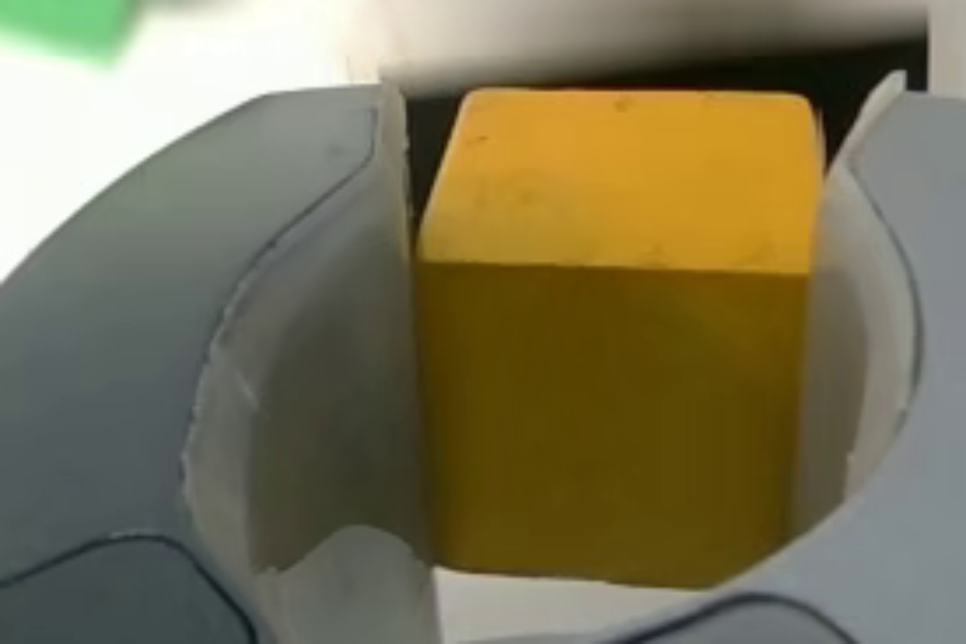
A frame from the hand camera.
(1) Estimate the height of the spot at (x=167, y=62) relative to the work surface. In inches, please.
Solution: around 0.0 inches
